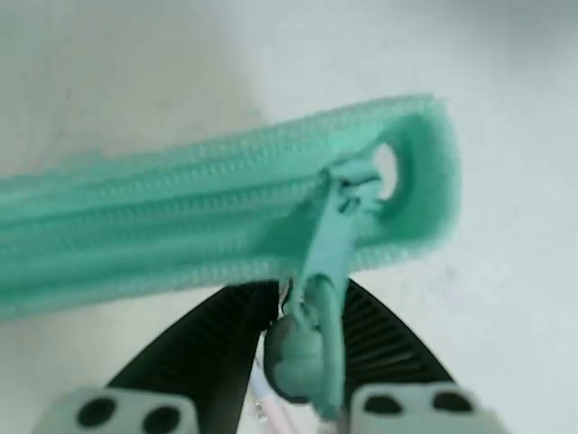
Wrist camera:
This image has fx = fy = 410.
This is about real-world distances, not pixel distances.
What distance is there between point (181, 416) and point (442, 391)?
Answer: Around 49 mm, point to point.
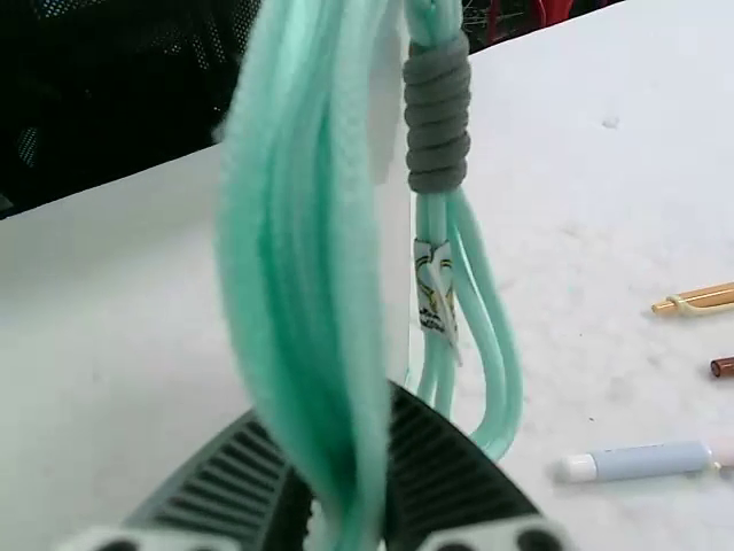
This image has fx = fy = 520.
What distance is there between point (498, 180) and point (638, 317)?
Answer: Around 132 mm, point to point.
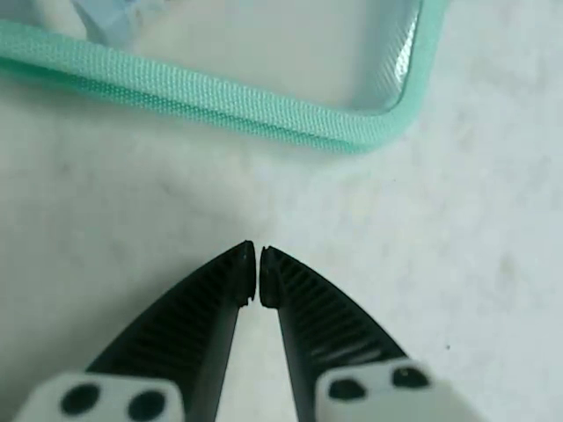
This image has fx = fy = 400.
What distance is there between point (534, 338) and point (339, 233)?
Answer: Around 98 mm, point to point.
